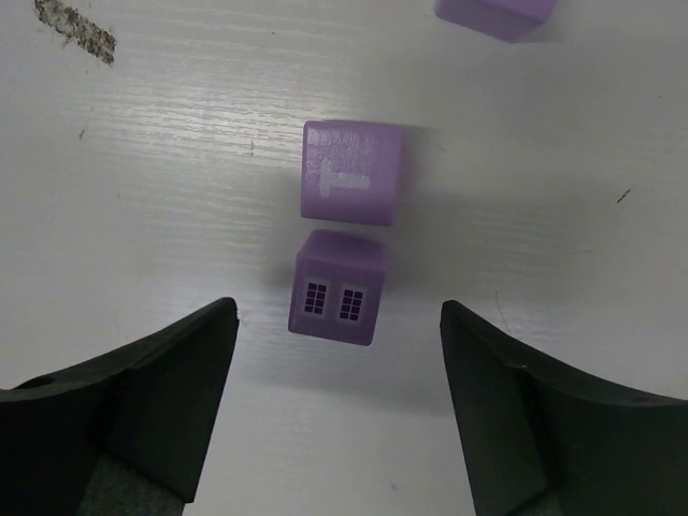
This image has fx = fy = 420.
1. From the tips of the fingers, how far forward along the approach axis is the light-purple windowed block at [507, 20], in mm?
Estimated 47 millimetres.
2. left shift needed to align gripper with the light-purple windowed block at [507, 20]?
No.
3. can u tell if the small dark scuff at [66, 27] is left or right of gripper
Left.
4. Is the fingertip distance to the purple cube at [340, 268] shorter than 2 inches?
Yes.
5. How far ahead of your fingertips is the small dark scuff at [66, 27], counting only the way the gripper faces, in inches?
2.9 inches forward.
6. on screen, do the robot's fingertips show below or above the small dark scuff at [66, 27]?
The robot's fingertips appear below the small dark scuff at [66, 27] in the picture.
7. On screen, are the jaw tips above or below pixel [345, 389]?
In the 2D image, the jaw tips are above pixel [345, 389].
